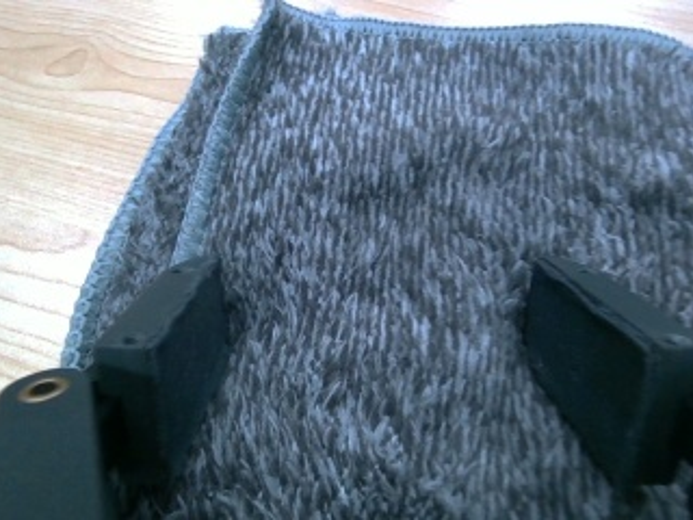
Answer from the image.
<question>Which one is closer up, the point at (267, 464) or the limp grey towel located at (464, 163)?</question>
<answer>Should be the point at (267, 464).</answer>
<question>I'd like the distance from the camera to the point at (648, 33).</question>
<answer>That's 10.8 cm.</answer>
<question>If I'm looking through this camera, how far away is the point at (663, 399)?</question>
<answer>About 6.1 cm.</answer>
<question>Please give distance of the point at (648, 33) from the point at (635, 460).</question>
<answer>Best guess: 9.5 cm.</answer>
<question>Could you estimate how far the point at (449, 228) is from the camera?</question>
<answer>Approximately 9.5 cm.</answer>
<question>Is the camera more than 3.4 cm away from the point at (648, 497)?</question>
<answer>Yes.</answer>
